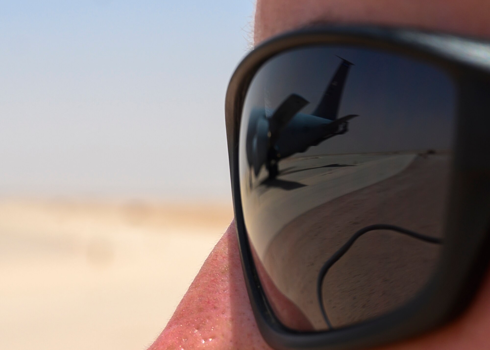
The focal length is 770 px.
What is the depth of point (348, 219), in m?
0.120
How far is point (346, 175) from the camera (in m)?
0.120
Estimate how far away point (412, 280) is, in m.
0.111
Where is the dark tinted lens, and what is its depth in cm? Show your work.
Location: (344, 181)
Edge pixels: (330, 328), (354, 48)
Size in the image = sqrt((354 - 330)**2 + (328 - 48)**2) = 281 px
Actual size ~ 4.4 cm
Distance = focal length * actual size / size in the image = 770 * 4.4 / 281 = 12.1 cm
